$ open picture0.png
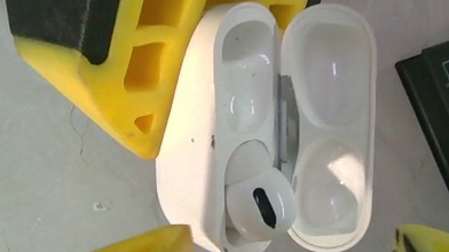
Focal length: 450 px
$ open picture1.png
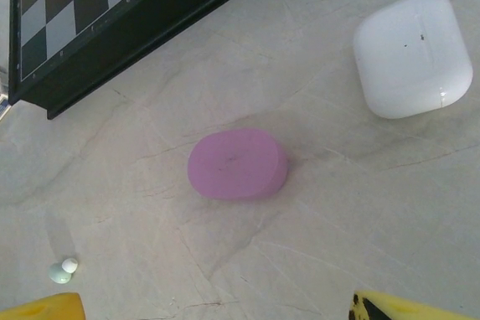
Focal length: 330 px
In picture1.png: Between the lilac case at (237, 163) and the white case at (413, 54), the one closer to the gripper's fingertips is the lilac case.
